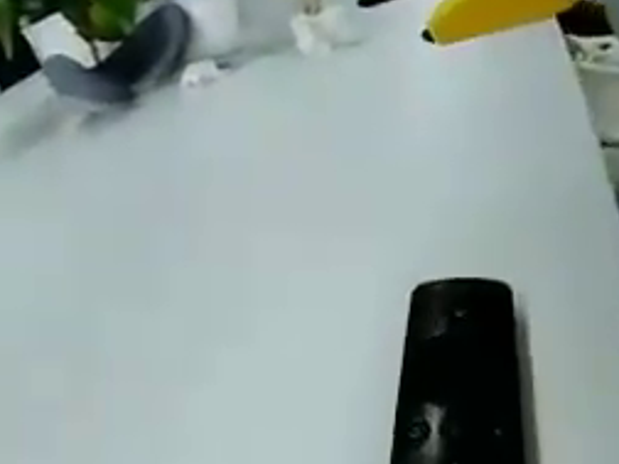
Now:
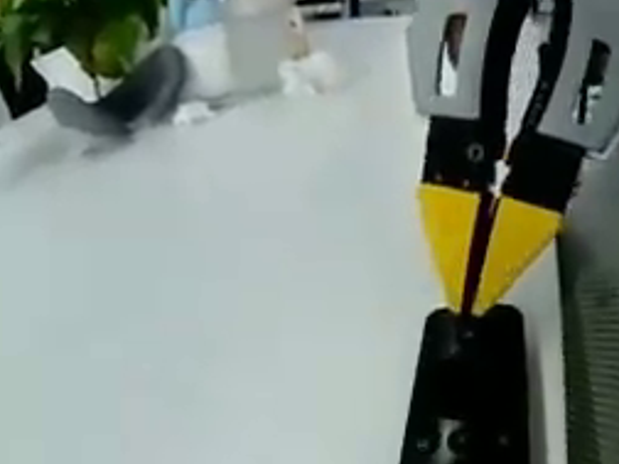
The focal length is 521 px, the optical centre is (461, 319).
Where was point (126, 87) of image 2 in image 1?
[126, 49]
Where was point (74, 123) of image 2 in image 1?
[72, 91]
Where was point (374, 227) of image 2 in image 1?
[429, 196]
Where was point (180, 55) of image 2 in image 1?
[184, 13]
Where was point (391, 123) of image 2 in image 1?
[409, 78]
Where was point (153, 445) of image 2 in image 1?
[230, 457]
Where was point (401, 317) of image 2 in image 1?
hidden
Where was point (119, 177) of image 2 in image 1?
[119, 149]
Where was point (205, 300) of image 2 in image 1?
[257, 284]
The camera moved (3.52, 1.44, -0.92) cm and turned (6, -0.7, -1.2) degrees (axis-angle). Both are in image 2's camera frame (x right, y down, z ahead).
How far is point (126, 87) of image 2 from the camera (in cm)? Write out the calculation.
Match in image 1: (126, 49)
Lens distortion: too large to triangulate
Depth by eye ≈ 48.0 cm
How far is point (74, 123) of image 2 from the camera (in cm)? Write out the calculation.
Match in image 1: (72, 91)
Lens distortion: too large to triangulate
Depth by eye ≈ 40.2 cm
